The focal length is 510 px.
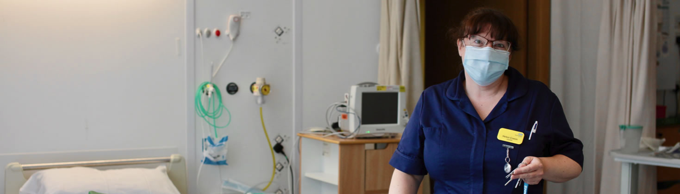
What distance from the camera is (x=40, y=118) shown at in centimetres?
267

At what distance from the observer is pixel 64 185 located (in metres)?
2.35

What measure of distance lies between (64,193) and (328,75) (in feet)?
5.45

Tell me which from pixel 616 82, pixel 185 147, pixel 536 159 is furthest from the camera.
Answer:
pixel 185 147

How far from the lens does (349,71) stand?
340cm

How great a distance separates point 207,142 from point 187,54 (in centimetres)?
53

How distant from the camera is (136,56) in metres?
2.85

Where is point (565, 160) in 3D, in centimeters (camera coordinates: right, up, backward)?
(58, -16, -132)

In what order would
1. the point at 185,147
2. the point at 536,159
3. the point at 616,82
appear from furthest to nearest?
the point at 185,147 → the point at 616,82 → the point at 536,159

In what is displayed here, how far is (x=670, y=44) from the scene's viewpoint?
11.1ft

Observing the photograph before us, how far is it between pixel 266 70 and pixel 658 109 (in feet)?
8.47

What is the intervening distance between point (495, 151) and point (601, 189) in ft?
5.00

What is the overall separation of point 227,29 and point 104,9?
674 millimetres

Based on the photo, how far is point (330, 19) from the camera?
333 centimetres

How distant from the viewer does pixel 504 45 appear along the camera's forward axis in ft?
4.62

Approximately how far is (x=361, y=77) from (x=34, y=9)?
1.92 meters

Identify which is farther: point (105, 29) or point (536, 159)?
point (105, 29)

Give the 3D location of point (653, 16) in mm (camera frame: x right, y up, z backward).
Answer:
(1460, 374, -2379)

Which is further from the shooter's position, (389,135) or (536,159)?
(389,135)

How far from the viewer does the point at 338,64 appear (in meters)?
3.37

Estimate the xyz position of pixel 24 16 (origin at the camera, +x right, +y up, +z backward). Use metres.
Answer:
(-1.62, 0.41, -2.61)

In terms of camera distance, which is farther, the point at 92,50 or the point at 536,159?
the point at 92,50

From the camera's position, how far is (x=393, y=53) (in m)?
3.24
